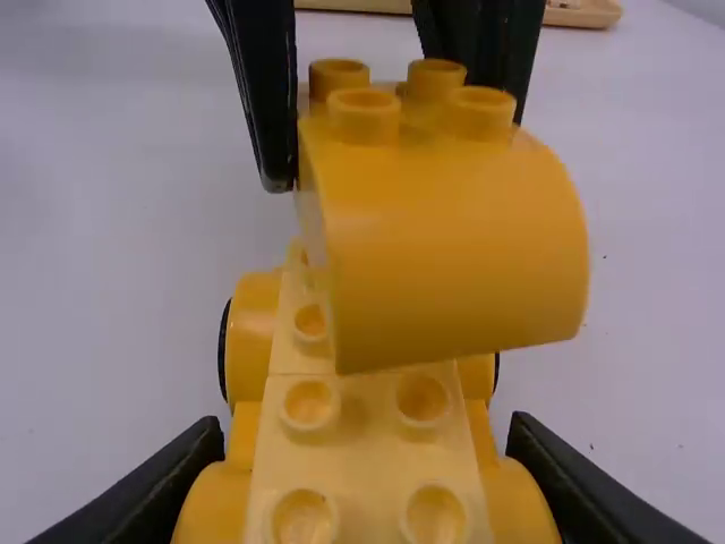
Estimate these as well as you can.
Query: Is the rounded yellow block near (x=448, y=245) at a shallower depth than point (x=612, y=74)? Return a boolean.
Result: True
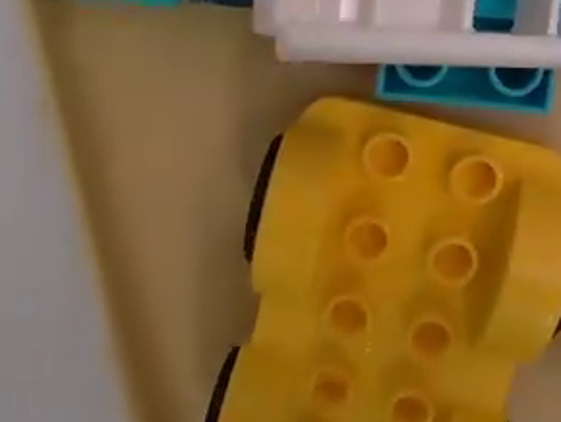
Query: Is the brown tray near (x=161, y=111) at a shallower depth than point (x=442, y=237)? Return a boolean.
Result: False
